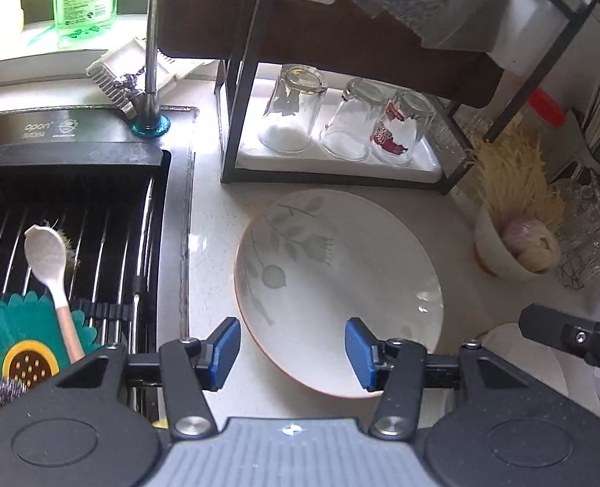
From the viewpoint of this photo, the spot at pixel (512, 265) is 32.2 cm away.
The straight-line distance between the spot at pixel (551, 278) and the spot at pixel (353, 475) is 55.3 cm.
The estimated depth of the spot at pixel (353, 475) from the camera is 4.8 cm.
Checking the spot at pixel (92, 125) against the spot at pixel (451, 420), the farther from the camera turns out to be the spot at pixel (92, 125).
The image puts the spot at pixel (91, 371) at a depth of 7.8 cm.
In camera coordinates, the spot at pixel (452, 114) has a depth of 40.2 cm.
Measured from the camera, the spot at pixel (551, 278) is 43.7 cm away.
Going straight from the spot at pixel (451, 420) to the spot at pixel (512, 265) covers 33.1 cm.
